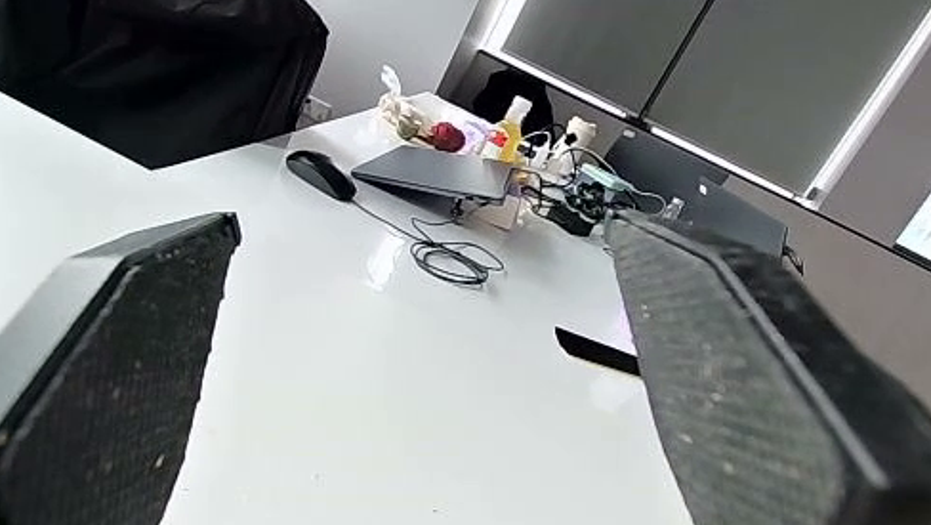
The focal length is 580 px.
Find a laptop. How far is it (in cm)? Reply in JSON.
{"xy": [466, 178], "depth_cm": 92.2}
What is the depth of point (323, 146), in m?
0.951
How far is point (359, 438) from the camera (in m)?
0.379
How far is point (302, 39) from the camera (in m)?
0.807
